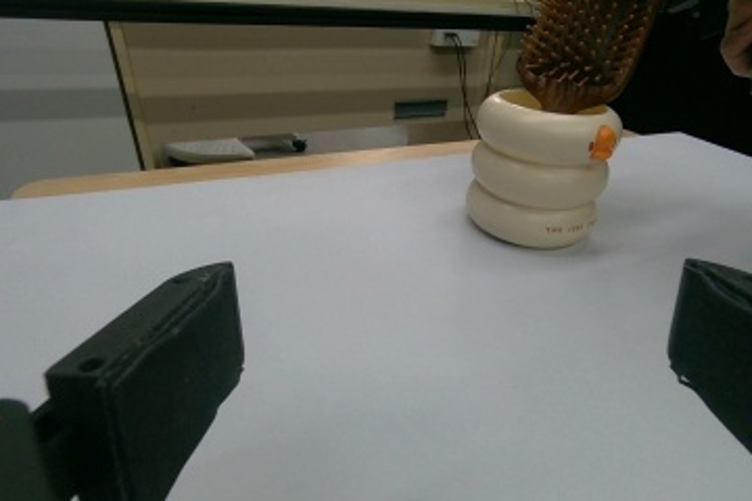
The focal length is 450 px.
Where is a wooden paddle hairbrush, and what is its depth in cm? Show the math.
Position in the image: (583, 42)
Opposite edges: (521, 56), (640, 56)
Apparent span = 640 - 521 = 119 px
Physical span ≈ 8.1 cm
Distance = focal length · physical span / apparent span = 450 · 8.1 / 119 = 30.6 cm
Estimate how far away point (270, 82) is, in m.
1.35
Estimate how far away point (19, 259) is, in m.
0.28
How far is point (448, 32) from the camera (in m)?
1.49
